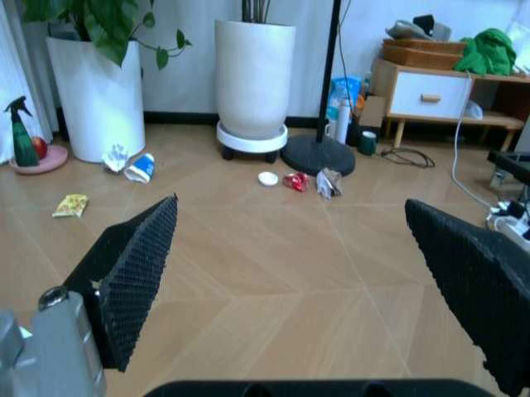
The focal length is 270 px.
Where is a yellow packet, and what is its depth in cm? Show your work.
Position in the image: (72, 206)
Edge pixels: (58, 205), (85, 205)
Size in the image = 85 − 58 = 27 px
Physical size ≈ 9.7 cm
Depth = focal length × physical size / size in the image = 270 × 9.7 / 27 = 97.0 cm
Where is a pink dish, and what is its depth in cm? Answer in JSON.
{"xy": [55, 157], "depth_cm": 124.9}
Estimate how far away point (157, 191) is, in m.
1.142
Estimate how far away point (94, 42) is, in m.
1.041
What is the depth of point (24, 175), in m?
1.156
